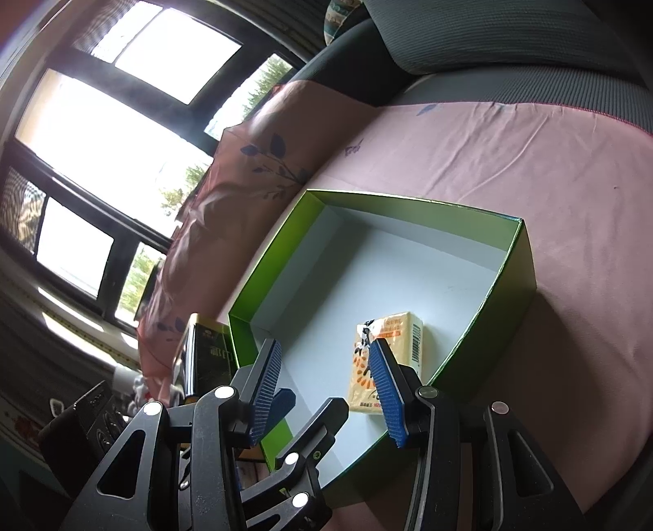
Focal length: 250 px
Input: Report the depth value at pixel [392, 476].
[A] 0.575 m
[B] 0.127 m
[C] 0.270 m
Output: [B]
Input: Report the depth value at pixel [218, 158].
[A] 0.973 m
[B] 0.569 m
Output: [B]
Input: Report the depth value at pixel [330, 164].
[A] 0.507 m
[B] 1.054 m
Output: [A]
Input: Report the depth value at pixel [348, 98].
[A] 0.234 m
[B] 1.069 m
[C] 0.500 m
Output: [C]
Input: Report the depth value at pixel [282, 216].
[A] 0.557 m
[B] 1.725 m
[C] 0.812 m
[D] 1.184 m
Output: [A]
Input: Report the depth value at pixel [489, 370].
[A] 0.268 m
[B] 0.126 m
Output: [B]
